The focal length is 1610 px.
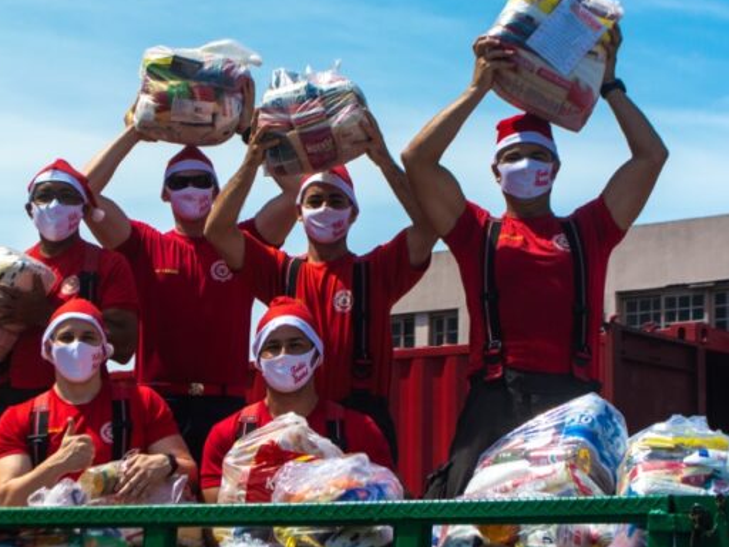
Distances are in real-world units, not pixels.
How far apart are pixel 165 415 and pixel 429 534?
222 centimetres

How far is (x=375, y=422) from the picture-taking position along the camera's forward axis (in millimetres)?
5641

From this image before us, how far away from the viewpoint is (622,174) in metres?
5.65

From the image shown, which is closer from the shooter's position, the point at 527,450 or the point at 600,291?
the point at 527,450

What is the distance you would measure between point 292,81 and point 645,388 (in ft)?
14.8

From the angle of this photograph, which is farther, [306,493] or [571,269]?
[571,269]

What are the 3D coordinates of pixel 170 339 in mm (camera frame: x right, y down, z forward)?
(-748, 255, 6157)

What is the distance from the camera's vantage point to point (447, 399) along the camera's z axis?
9.81 m

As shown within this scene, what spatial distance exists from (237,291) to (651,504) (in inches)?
132

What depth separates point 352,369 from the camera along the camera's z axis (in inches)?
224

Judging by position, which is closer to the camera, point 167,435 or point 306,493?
point 306,493

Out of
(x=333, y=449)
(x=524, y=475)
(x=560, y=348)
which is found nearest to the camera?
(x=524, y=475)

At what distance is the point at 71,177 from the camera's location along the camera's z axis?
19.2ft

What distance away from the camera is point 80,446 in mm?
4846

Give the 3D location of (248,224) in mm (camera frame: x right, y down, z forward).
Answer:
(-458, -194, 6329)

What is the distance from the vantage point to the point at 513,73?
5.12 metres

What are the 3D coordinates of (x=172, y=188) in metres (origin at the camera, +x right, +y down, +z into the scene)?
(-0.76, -0.34, 6.34)

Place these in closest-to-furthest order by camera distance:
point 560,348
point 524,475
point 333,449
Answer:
1. point 524,475
2. point 333,449
3. point 560,348

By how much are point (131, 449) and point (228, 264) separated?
1168mm

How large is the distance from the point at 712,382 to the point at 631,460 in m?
6.81

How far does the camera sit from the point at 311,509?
3261 mm

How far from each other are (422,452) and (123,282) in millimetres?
4375

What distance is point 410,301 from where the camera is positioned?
26.0 m
